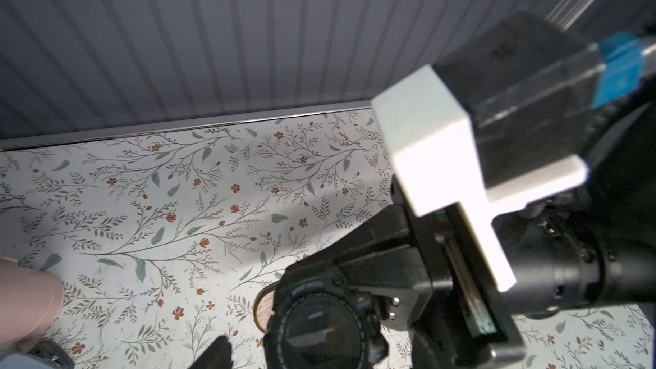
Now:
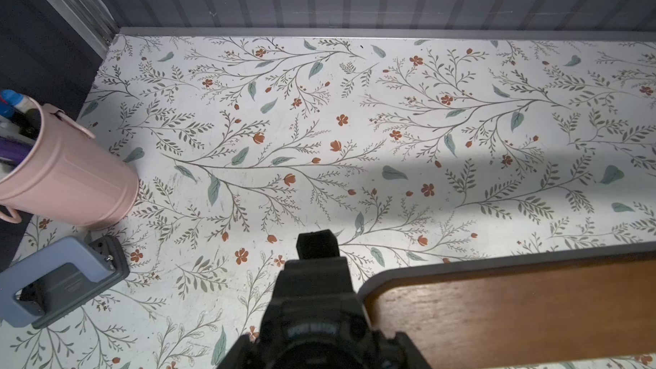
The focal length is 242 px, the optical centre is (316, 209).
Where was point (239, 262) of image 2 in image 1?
[178, 318]
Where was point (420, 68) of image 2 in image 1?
[282, 140]
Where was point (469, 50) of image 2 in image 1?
[311, 123]
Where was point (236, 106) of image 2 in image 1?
[145, 196]
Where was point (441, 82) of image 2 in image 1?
[297, 147]
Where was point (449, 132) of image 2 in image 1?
[309, 181]
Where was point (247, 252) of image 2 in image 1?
[183, 308]
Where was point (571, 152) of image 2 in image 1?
[377, 178]
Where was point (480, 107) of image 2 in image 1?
[324, 160]
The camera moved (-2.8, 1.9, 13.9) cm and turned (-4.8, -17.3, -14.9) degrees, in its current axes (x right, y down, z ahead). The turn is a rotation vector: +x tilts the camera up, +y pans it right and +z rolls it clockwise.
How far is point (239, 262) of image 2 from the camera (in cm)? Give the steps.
Match in image 1: (178, 318)
Lens distortion: small, but non-square pixels can throw off triangulation
Depth ≈ 27.7 cm
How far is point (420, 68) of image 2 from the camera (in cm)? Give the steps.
Match in image 1: (282, 140)
Lens distortion: small, but non-square pixels can throw off triangulation
Depth ≈ 34.8 cm
